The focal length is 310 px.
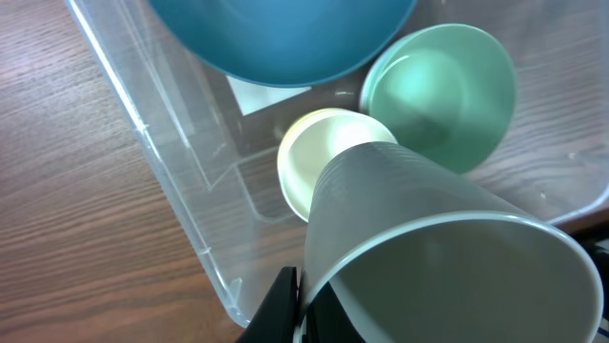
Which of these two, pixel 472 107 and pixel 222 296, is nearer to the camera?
pixel 222 296

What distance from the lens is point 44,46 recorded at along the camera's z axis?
0.266 meters

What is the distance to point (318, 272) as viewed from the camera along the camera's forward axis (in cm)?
7.8

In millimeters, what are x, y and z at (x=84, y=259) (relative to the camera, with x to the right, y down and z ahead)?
(-234, 92, 324)

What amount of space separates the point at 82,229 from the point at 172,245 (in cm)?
9.1

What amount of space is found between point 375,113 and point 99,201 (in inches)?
11.27

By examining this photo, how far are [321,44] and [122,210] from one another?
254 mm

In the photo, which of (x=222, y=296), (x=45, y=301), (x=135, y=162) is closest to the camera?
(x=222, y=296)

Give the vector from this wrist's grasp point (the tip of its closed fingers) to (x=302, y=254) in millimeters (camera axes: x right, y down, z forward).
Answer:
(-3, 58, 250)

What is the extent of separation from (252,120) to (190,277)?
188mm

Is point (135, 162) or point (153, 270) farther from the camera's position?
point (153, 270)

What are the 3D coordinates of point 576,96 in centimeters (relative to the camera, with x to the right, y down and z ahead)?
(28.7, -8.0, 32.4)

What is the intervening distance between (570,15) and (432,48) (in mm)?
162

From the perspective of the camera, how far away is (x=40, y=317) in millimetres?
338

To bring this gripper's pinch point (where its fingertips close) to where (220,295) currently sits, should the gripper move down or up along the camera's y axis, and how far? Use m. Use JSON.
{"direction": "down", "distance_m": 0.048}

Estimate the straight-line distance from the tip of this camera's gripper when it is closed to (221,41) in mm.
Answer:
219

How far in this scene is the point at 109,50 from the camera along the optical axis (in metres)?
0.272

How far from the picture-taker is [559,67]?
31.3 centimetres

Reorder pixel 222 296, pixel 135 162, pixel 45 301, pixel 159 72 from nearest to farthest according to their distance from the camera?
pixel 222 296
pixel 159 72
pixel 135 162
pixel 45 301

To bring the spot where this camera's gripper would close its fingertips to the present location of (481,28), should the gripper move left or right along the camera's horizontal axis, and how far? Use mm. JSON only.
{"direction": "right", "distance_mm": 170}

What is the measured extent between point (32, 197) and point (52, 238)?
4.6 cm

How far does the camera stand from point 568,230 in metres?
0.372

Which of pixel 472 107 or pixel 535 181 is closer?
pixel 472 107

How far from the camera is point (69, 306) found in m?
0.337

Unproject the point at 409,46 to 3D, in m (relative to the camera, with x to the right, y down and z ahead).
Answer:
(0.085, -0.102, 0.249)

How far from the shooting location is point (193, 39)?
0.230 m

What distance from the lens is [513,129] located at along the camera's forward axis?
32.8cm
